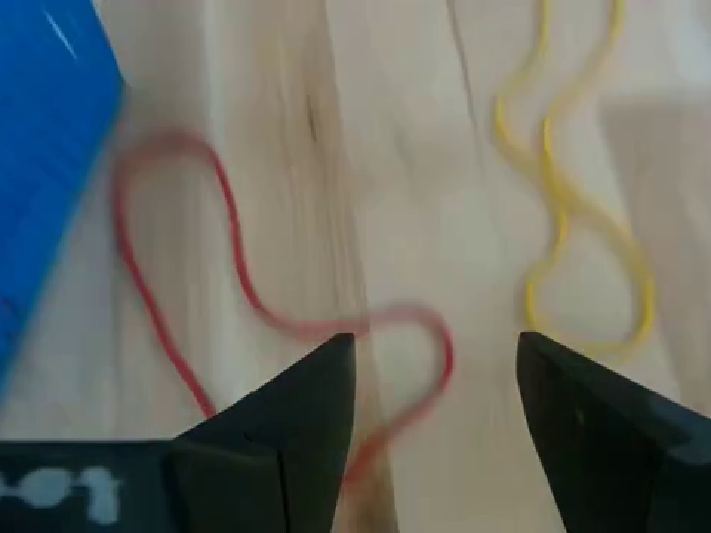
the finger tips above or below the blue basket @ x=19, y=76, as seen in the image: below
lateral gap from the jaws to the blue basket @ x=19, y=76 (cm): 10 left
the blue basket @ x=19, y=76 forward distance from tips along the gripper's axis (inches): 1
